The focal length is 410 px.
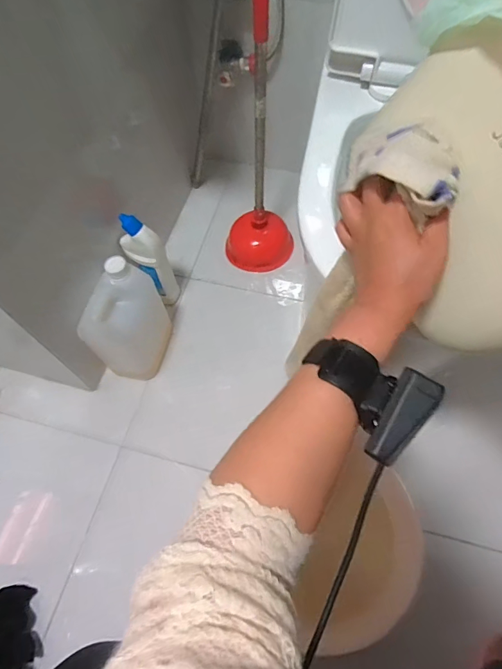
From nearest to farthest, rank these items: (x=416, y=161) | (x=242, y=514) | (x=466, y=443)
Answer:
(x=242, y=514) < (x=416, y=161) < (x=466, y=443)

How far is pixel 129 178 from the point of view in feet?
2.907

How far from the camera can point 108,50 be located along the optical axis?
2.685 feet

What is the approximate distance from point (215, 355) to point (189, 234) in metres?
0.333

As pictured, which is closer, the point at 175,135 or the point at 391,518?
the point at 391,518

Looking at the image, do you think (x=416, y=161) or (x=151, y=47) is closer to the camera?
(x=416, y=161)

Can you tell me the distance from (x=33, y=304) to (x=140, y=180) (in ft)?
1.341

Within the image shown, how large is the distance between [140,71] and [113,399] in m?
0.694

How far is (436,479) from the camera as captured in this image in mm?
776

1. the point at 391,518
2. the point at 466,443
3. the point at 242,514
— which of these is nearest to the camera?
the point at 242,514

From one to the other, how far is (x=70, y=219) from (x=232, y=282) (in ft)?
1.200

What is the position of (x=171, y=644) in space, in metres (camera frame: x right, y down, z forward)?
(-0.037, 0.143, 0.190)

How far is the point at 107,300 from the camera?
690 mm

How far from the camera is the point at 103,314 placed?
0.685 meters

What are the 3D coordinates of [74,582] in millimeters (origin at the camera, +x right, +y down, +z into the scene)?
(-297, 415, 691)

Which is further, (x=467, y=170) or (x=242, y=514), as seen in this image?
(x=467, y=170)

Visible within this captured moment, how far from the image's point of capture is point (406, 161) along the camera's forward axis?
0.285 m

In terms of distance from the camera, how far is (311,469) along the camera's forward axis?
0.856 ft

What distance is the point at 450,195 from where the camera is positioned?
277 millimetres

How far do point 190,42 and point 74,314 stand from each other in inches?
25.99

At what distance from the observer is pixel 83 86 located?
31.03 inches

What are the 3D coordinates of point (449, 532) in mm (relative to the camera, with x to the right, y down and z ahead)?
(355, 355, 739)

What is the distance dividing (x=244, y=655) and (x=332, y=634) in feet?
1.465
